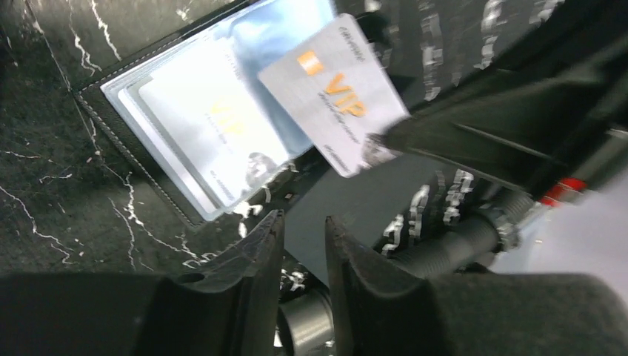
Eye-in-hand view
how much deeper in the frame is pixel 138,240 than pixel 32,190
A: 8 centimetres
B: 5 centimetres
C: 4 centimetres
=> C
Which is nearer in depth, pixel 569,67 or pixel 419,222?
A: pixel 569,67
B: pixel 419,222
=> A
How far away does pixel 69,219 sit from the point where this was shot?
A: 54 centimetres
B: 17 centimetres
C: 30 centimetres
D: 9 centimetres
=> B
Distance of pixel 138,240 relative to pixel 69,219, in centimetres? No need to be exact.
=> 4 centimetres
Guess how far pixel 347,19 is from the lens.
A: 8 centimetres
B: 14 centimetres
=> B
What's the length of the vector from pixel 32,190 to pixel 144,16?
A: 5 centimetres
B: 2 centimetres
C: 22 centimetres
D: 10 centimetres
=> D
